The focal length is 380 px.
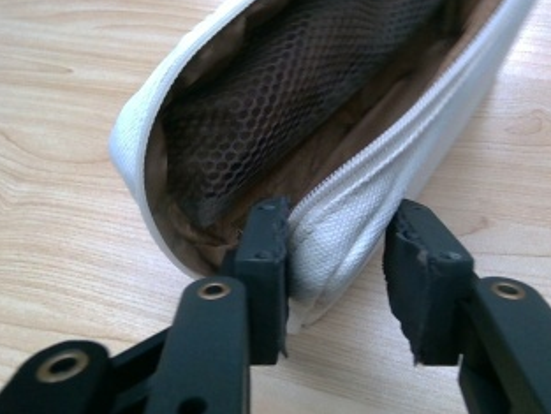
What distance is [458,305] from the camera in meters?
0.072

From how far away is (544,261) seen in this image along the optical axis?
6.60 inches

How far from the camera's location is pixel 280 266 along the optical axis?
76 millimetres

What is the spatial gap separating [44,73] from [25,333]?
0.190 metres

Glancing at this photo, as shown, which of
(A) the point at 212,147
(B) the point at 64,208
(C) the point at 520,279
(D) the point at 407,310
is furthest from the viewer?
(B) the point at 64,208

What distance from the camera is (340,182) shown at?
0.284 ft

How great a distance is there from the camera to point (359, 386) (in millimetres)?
157

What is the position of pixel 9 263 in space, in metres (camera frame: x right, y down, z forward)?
(-0.141, 0.030, 0.214)

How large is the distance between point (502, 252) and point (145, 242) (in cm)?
17.9

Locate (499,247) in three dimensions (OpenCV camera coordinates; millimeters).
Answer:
(107, 19, 174)

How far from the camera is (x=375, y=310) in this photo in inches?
6.70

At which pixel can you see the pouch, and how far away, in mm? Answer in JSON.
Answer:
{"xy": [356, 214], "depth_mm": 87}

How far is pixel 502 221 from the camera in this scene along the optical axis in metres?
0.180

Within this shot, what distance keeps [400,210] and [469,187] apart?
0.121m

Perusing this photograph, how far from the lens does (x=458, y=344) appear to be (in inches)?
2.92

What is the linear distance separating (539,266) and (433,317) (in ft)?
0.426

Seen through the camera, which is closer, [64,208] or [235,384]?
[235,384]

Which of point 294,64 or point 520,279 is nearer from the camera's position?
point 294,64
